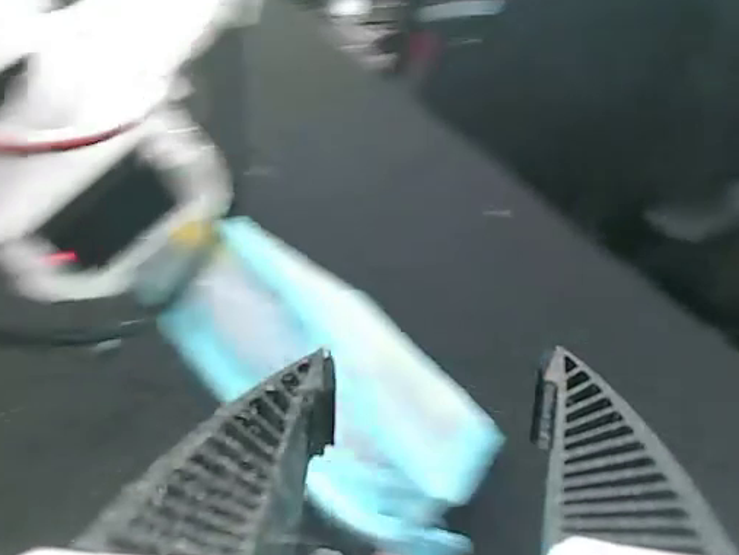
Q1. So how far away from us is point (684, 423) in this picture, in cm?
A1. roughly 40.1 cm

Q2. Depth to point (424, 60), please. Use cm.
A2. roughly 82.3 cm

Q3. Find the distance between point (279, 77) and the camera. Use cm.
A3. roughly 54.2 cm

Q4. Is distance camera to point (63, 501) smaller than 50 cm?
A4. yes

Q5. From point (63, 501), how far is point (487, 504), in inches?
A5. roughly 7.7 in

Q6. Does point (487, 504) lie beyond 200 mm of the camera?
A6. yes

